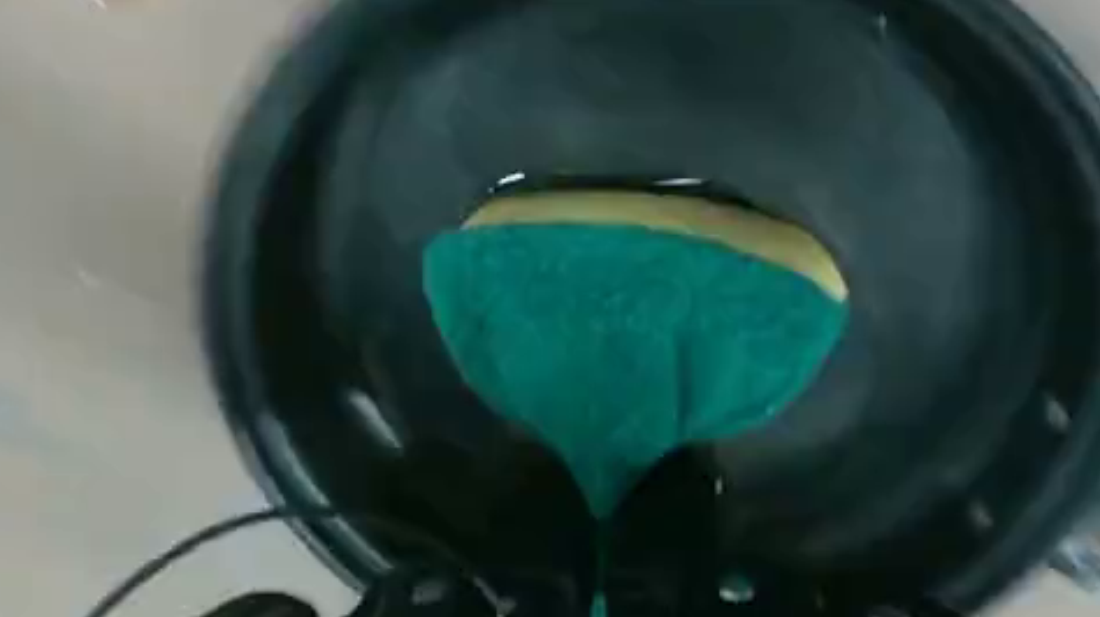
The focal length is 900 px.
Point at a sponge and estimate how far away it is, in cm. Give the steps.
Location: (634, 325)
Endpoints: (484, 395), (780, 222)
Size in the image = √((780 − 484)² + (395 − 222)²) = 343 px
Physical size ≈ 5.8 cm
Depth = focal length × physical size / size in the image = 900 × 5.8 / 343 = 15.2 cm
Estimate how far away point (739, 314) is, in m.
0.140
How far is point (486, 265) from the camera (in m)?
0.142
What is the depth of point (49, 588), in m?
0.227
